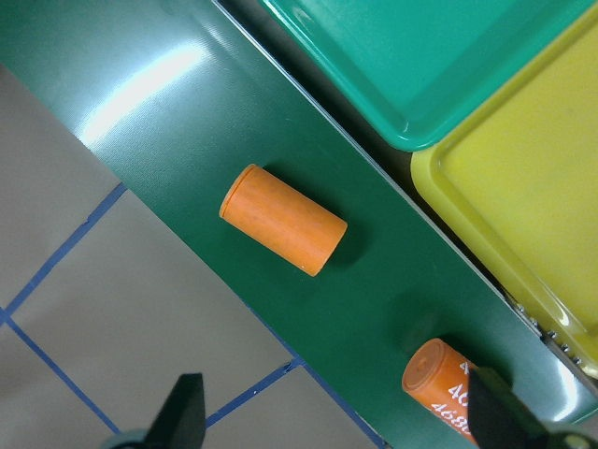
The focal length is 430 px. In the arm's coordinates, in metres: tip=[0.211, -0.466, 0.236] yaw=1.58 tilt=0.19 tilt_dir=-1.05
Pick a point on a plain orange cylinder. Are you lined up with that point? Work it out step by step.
Plain orange cylinder: at (277, 215)
Where the gripper would land: (355, 260)
Offset right in the picture ~ -0.052 m
Offset up in the picture ~ 0.039 m
Picture right, in the arm's axes = (cos(yaw), sin(yaw)) = (cos(1.58), sin(1.58)) = (-0.009, 1.000)
Picture up, in the arm's axes = (-sin(yaw), cos(yaw)) = (-1.000, -0.009)
Move = offset right * picture right + offset up * picture up = -0.052 * (-0.009, 1.000) + 0.039 * (-1.000, -0.009) = (-0.039, -0.052) m
New position = tip + move = (0.211, -0.466) + (-0.039, -0.052) = (0.172, -0.518) m
Length of the move = sqrt((-0.039)**2 + (-0.052)**2) = 0.065 m
Lined up (within 0.02 m)? 0.065 >= 0.02, so no
